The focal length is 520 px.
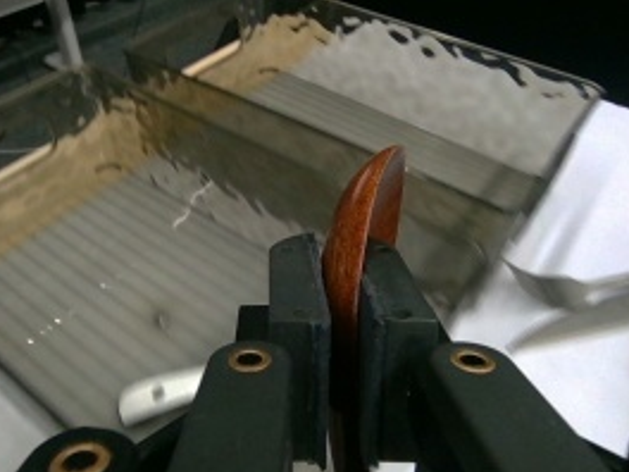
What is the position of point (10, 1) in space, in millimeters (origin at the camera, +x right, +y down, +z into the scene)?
(-950, -734, 1564)

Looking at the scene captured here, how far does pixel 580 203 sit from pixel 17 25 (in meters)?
2.072

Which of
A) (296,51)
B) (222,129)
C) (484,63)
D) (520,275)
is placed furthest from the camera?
(296,51)

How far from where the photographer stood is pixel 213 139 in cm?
27.8

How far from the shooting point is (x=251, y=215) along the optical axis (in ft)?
0.993

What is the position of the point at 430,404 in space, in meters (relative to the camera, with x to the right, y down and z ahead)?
(0.016, 0.023, 0.072)

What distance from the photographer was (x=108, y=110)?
0.328m

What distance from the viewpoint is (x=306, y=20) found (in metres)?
0.415

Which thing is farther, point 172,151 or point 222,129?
point 172,151

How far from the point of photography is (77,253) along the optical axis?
0.299 metres

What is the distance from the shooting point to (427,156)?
38.9 cm

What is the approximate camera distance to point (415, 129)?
0.411 metres

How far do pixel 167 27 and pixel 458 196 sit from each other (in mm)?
236

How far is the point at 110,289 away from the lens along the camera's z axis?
0.283m

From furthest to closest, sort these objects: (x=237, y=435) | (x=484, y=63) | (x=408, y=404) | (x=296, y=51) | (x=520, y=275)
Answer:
(x=296, y=51) > (x=484, y=63) > (x=520, y=275) > (x=408, y=404) > (x=237, y=435)

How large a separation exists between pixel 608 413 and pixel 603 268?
0.324ft

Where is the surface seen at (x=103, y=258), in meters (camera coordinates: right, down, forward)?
(-0.125, 0.013, 0.297)

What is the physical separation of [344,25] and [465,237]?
0.237 m

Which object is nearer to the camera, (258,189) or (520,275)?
(258,189)

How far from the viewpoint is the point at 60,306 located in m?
0.272

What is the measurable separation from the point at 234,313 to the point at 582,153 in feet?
0.957

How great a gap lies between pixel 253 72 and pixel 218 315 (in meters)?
0.246

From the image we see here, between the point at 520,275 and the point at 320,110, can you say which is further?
the point at 320,110
